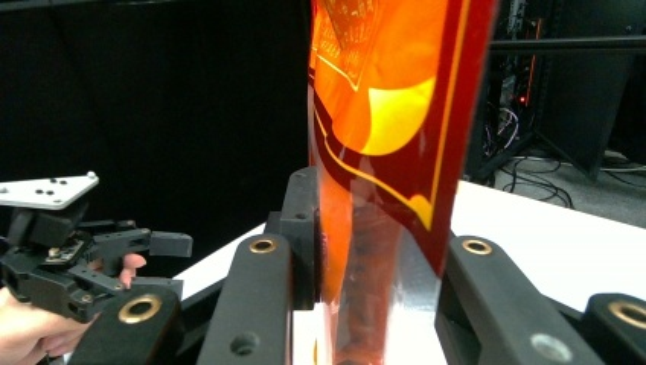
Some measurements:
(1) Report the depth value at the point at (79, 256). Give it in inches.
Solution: Estimated at 10.9 inches.
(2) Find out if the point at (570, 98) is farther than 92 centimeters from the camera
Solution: yes
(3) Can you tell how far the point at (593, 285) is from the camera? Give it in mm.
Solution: 324 millimeters.
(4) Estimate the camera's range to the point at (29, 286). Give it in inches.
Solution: Maybe 9.5 inches.
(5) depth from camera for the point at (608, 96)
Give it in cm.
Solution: Estimated at 125.7 centimeters.
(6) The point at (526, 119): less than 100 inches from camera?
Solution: yes
